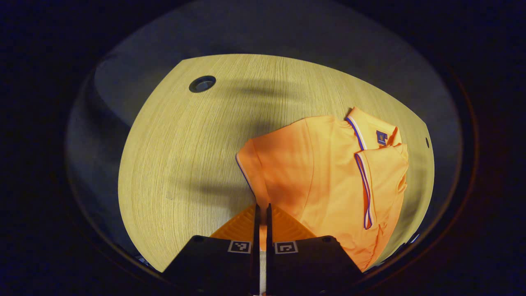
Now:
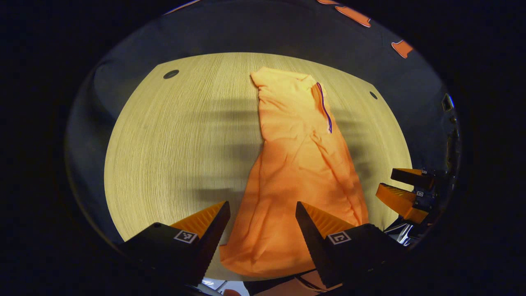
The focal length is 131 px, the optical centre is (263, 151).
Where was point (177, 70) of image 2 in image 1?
[213, 78]
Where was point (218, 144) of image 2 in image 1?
hidden
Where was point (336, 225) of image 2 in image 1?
on the gripper
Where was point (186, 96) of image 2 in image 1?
[239, 147]
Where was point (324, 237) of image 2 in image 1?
on the gripper
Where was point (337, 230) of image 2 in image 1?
on the gripper
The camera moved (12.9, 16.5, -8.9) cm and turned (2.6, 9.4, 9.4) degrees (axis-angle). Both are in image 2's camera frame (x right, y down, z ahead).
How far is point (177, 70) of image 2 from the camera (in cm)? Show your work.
Same point in image 1: (213, 78)
Lens distortion: too large to triangulate
Depth ~ 30.2 cm
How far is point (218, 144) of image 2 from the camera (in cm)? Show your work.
Same point in image 1: hidden, so can't triangulate
Depth ~ 22.4 cm
